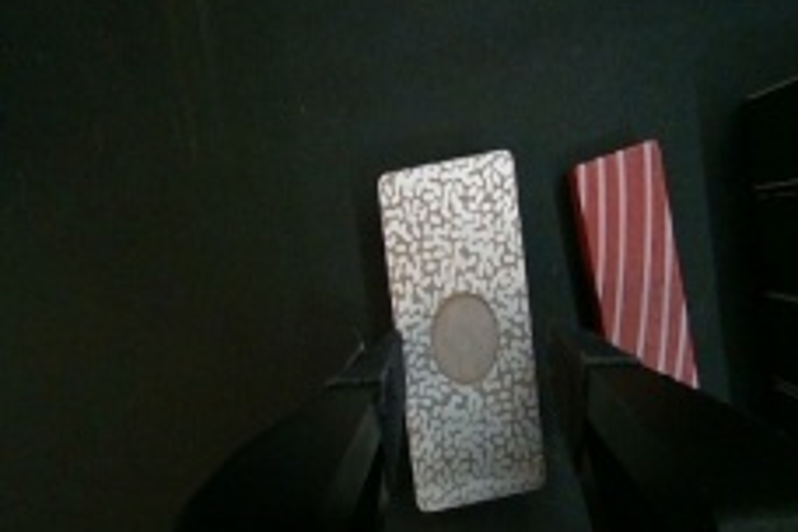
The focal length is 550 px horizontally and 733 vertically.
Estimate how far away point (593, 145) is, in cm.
16.8
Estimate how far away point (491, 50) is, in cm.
16.6
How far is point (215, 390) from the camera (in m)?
0.168
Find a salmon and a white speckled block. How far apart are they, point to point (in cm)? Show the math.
Salmon: at (635, 267), depth ≈ 15.9 cm
White speckled block: at (474, 337), depth ≈ 15.0 cm
Difference across the image ≈ 4.9 cm
Depth difference = 15.9 - 15.0 = 0.9 cm
Total distance = √(difference across the image² + depth difference²) = √(4.9² + 0.9²) = 5.0 cm
